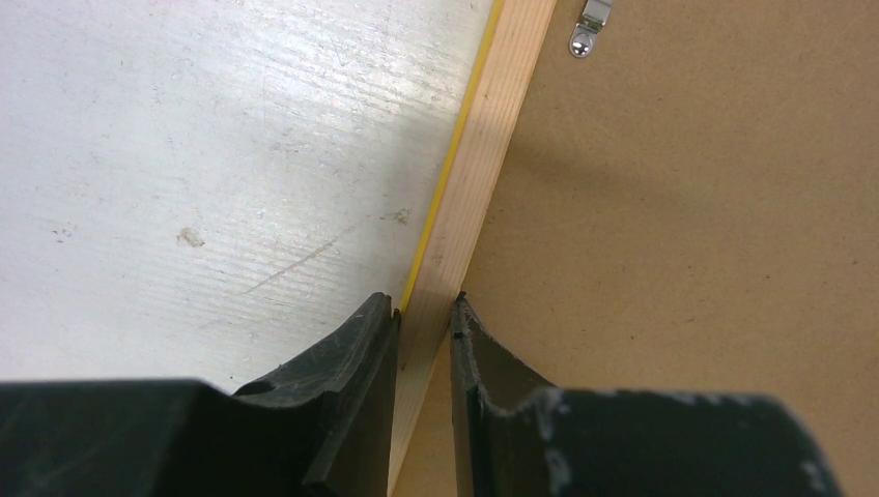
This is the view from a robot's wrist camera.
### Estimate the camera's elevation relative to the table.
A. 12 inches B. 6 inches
B

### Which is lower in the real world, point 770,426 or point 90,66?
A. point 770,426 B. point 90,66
B

